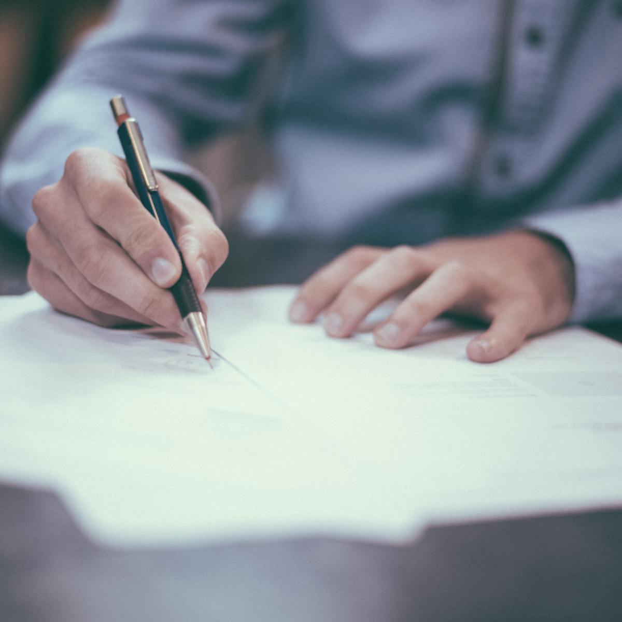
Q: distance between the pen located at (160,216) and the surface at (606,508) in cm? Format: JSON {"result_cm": 22.3}
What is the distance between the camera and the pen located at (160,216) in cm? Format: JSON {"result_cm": 40.8}
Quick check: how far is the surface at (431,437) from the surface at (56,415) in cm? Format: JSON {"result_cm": 13.7}
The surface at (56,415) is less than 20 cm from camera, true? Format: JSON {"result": false}
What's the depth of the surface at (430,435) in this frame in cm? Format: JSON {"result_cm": 33.6}
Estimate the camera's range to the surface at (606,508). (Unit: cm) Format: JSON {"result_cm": 30.4}
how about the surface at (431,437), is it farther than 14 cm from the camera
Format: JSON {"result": true}
